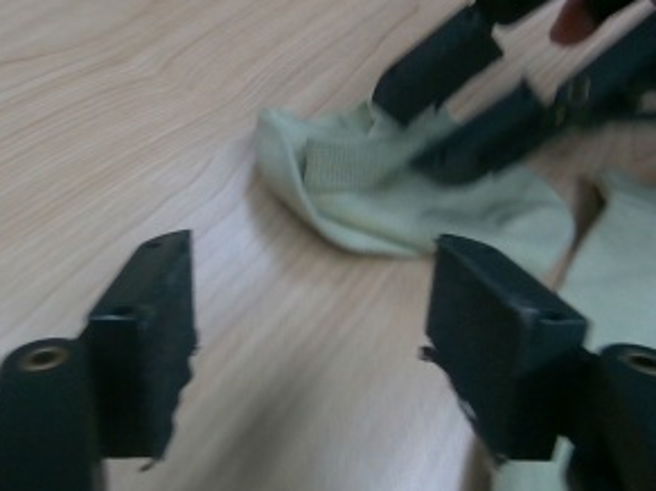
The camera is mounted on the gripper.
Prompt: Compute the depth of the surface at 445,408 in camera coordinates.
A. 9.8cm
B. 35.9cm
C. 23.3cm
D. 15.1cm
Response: D

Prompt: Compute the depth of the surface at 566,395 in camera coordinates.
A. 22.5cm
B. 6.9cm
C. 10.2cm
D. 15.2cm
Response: B

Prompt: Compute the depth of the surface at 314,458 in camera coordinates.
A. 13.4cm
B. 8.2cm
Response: A

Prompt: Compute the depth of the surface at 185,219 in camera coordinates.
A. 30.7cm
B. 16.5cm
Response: B

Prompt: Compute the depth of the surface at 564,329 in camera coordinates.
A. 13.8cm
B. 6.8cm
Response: B

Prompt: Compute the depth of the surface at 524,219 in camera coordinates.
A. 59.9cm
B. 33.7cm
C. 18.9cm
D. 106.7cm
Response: C

